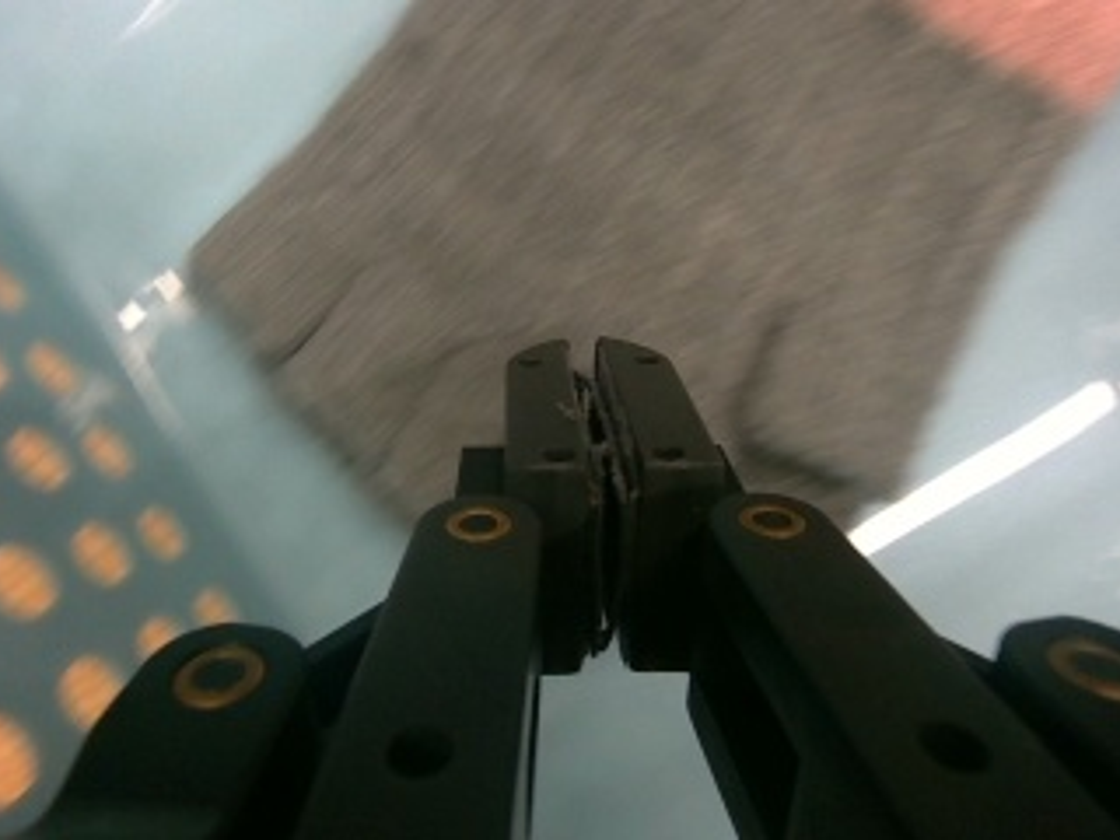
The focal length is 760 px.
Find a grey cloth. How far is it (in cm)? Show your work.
Position in the image: (726, 183)
Opposite edges: (194, 253), (992, 260)
Span in the image = √((992 - 194)² + (260 - 253)²) = 798 px
Physical span ≈ 14.6 cm
Depth = focal length × physical span / span in the image = 760 × 14.6 / 798 = 13.9 cm
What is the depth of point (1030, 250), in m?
0.139
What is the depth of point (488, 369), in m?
0.140
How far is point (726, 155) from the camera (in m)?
0.140
